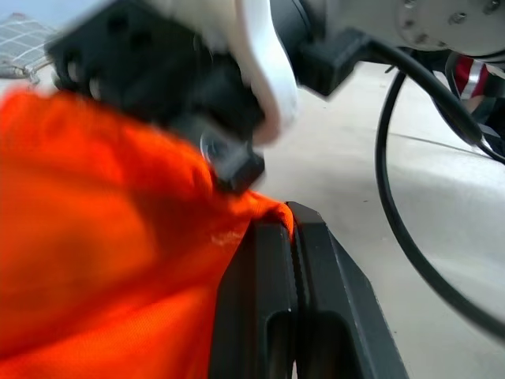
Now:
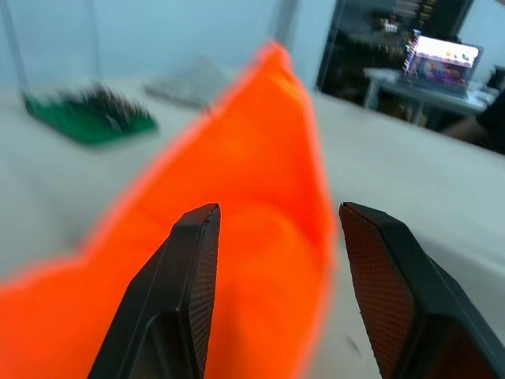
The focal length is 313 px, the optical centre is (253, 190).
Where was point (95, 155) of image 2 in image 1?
out of view
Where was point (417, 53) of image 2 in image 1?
out of view
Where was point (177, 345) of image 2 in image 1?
on the gripper
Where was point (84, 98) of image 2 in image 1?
out of view
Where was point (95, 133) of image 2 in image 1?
out of view
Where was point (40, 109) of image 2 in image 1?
out of view
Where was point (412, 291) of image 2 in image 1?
on the gripper
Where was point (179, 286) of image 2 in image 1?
on the gripper
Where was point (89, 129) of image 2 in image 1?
out of view
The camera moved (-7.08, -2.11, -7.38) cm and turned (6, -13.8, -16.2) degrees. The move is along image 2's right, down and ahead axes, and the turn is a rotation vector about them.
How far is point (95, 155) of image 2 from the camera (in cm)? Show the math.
Match in image 1: out of view, so can't triangulate
Depth by eye ≈ 34.8 cm
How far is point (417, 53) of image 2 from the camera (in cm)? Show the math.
Match in image 1: out of view, so can't triangulate
Depth by eye ≈ 133.2 cm
